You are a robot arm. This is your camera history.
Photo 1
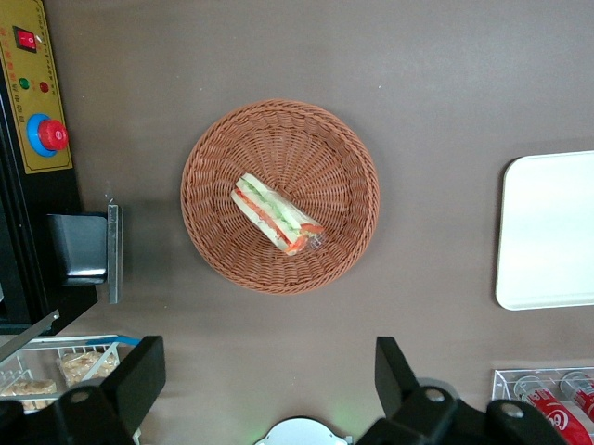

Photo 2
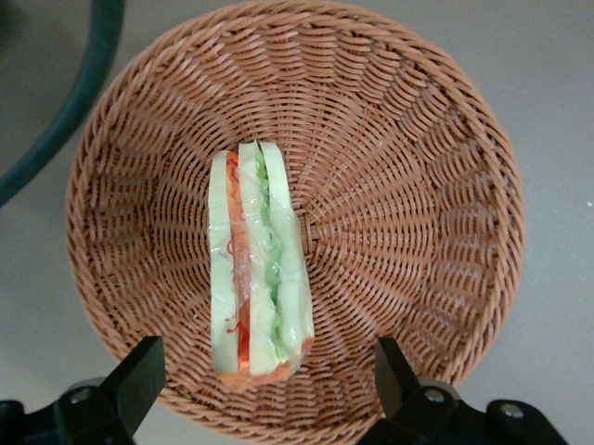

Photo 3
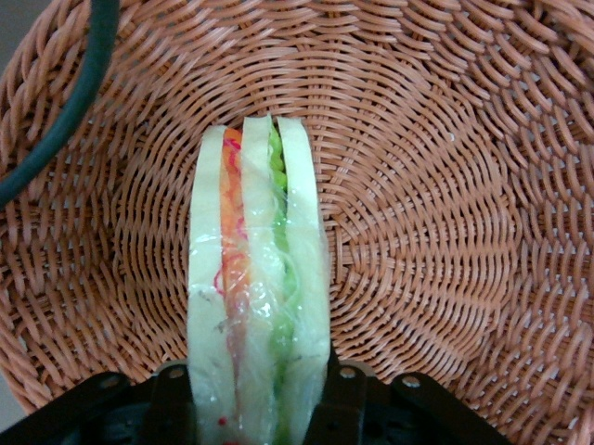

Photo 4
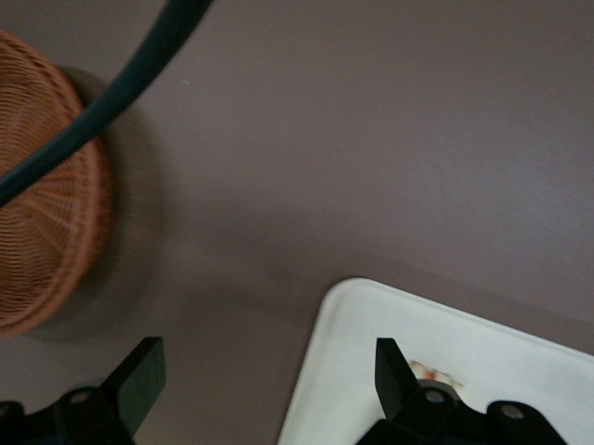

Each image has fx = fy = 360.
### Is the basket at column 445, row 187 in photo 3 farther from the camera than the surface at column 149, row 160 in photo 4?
nope

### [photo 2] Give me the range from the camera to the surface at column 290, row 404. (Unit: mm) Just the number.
266

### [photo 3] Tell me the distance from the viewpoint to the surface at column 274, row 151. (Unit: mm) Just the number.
150

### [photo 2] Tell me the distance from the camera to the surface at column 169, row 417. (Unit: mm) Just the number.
322

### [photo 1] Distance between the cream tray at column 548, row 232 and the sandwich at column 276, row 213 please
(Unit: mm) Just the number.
448

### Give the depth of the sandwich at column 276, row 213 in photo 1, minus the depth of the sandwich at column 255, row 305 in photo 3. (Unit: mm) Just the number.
377

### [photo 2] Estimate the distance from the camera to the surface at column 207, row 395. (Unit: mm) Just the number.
265

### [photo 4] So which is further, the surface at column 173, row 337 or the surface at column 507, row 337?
surface at column 173, row 337

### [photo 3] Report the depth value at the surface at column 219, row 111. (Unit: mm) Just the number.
180

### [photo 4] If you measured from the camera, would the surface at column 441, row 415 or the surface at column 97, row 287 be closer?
surface at column 441, row 415

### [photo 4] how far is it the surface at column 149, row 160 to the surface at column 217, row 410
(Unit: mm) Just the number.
255

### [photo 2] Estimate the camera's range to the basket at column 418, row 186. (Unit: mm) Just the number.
255

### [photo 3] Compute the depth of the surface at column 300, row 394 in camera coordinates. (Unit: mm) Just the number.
114

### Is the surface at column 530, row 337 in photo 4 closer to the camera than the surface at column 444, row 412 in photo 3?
nope

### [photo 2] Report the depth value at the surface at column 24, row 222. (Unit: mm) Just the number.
298

